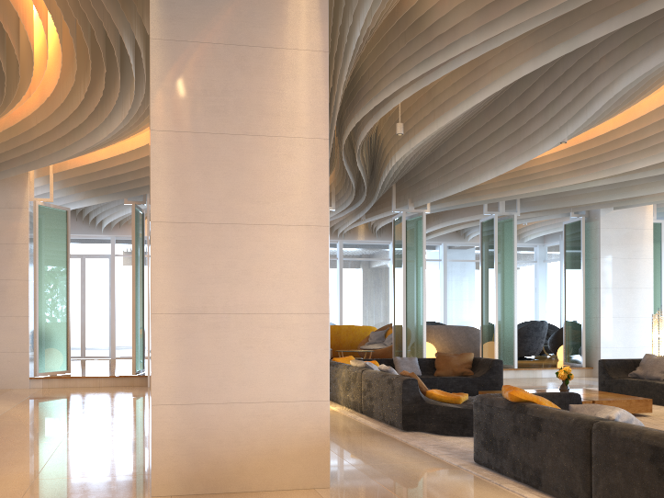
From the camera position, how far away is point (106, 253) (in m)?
22.2

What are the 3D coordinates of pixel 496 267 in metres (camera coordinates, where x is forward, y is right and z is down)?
(16.78, 3.39, 0.39)

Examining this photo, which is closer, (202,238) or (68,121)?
(202,238)

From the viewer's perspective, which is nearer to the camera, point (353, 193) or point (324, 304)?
point (324, 304)

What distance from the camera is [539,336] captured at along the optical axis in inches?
799

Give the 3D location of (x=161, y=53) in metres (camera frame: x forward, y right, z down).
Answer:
(5.72, -1.17, -1.33)

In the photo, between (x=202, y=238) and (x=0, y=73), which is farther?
(x=0, y=73)

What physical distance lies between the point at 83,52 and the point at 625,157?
26.1ft

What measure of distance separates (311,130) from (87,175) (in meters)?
10.2

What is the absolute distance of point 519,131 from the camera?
1141 cm

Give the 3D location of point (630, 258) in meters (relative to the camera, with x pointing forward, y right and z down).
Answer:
(17.16, 6.29, 0.21)

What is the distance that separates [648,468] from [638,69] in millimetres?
4774

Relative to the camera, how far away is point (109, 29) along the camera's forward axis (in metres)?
7.06

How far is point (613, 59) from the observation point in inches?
316

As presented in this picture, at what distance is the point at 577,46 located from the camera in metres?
7.06

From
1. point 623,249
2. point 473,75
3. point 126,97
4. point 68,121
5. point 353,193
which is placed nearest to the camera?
point 473,75

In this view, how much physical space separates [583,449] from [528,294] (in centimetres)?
2050

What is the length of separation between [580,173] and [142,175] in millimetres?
7364

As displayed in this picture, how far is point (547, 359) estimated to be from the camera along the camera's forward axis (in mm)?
20530

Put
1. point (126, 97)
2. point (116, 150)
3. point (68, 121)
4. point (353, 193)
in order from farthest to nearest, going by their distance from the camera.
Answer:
point (353, 193) > point (116, 150) > point (68, 121) > point (126, 97)

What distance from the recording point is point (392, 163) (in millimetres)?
12269

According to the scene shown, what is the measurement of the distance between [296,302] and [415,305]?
11223 millimetres

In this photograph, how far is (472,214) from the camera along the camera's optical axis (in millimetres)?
18634
